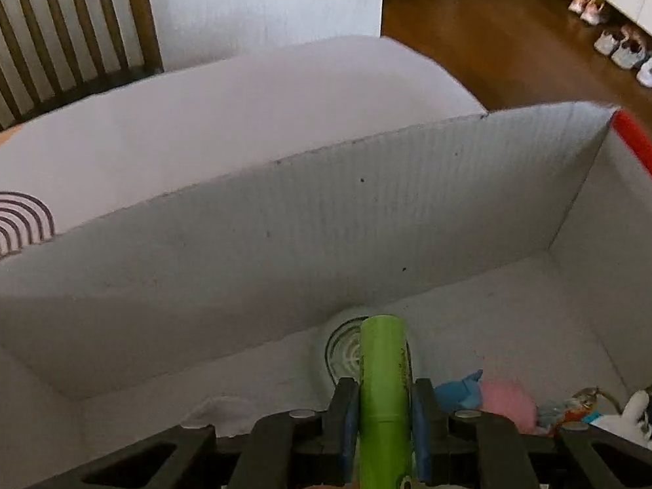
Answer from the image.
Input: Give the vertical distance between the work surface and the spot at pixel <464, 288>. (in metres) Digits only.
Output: 0.000
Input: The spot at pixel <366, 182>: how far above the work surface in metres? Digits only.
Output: 0.088
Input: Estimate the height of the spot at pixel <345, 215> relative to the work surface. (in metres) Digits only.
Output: 0.074
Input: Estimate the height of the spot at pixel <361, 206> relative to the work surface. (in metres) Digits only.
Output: 0.076
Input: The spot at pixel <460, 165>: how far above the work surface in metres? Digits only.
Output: 0.085
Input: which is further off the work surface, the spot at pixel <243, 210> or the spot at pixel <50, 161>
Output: spot at pixel <243, 210>
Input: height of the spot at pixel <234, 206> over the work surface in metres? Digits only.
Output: 0.093
